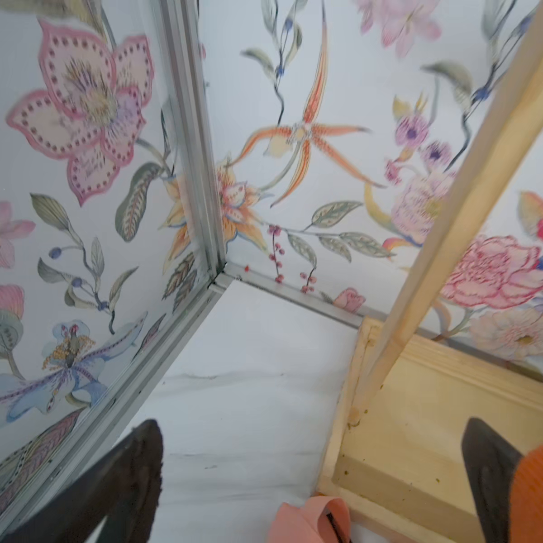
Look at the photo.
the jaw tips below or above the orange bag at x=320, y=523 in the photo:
above
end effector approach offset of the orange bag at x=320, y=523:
8.4 centimeters
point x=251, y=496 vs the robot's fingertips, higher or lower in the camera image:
lower
